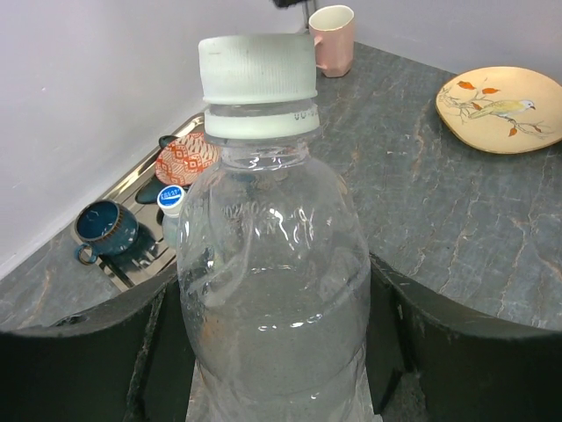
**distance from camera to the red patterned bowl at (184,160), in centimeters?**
Close to 61.4 centimeters.

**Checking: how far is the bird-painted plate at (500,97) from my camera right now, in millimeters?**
Somewhere near 585 millimeters.

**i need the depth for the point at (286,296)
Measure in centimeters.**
8.5 centimeters from the camera.

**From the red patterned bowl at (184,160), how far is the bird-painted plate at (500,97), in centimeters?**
roughly 56.1 centimeters

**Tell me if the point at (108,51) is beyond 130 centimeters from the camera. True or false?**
False

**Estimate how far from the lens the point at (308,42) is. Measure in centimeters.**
Looks like 8.1 centimeters.

